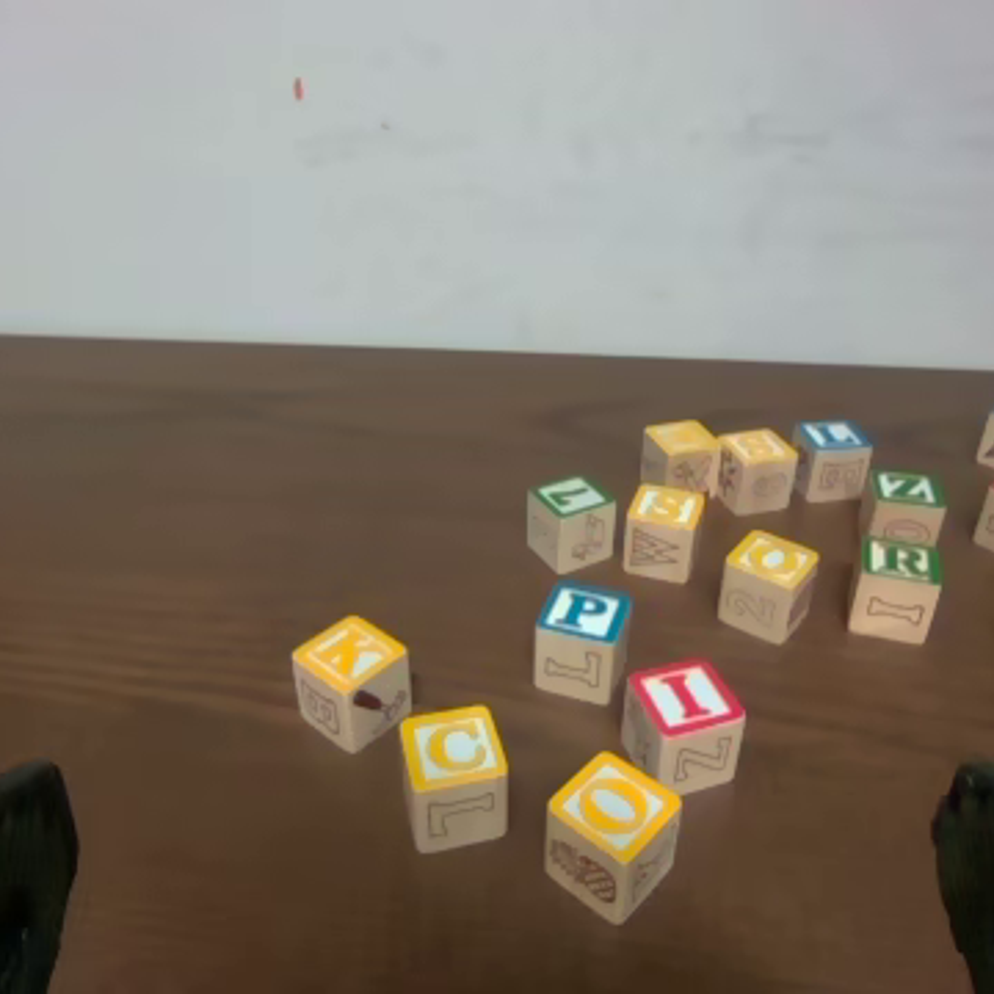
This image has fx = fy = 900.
> how much further forward from the fingertips to the block @ <611, 810>
Options: 12.2 centimetres | 24.3 centimetres
12.2 centimetres
> For alignment with the block @ <611, 810>, would you move the gripper left or right?
Options: left | right
right
